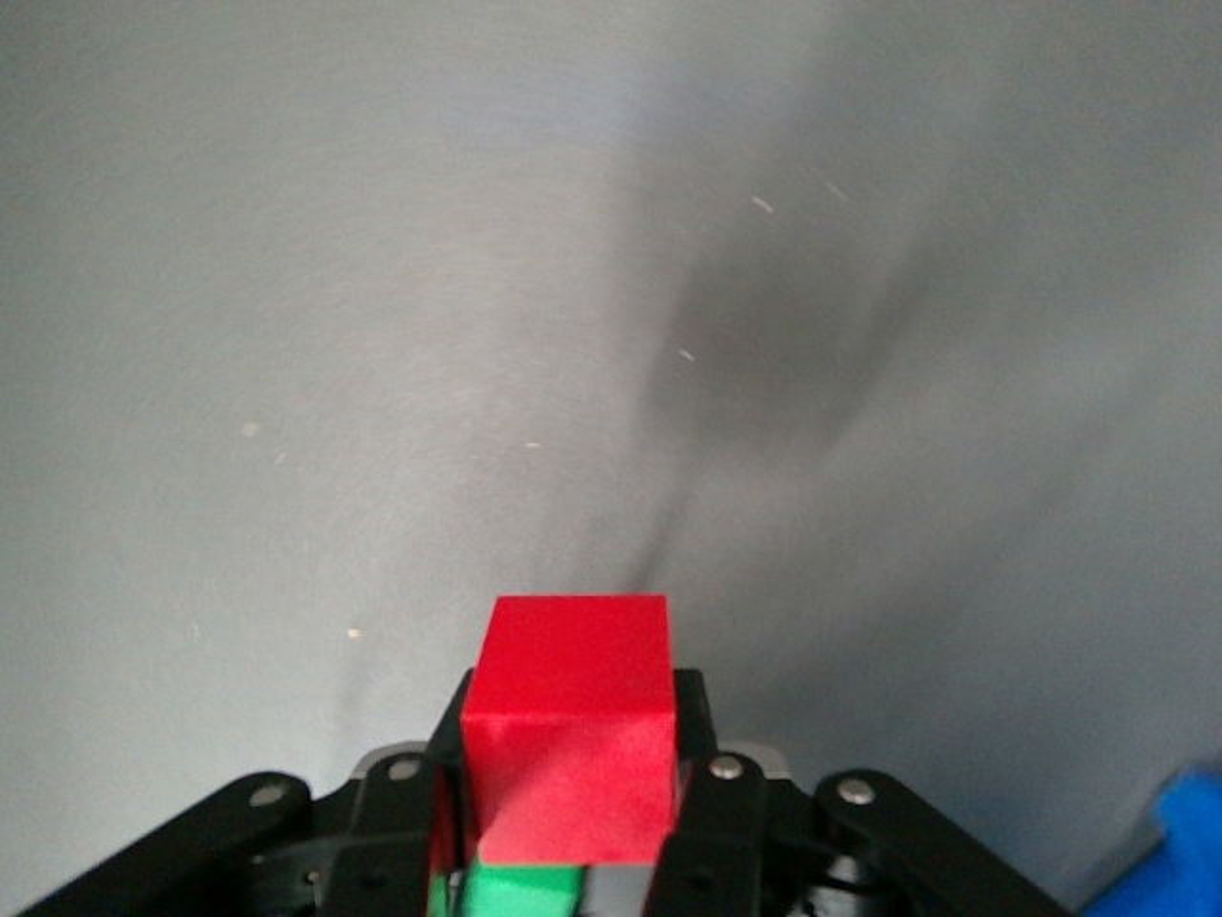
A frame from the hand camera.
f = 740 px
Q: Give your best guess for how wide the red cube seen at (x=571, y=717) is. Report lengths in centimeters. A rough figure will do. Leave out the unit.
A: 3
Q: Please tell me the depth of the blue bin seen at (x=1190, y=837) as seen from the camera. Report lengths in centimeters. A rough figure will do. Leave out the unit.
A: 24
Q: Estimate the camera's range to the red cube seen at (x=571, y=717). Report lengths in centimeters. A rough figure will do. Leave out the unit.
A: 12
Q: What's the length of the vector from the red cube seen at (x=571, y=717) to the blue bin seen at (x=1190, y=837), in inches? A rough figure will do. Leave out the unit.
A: 10
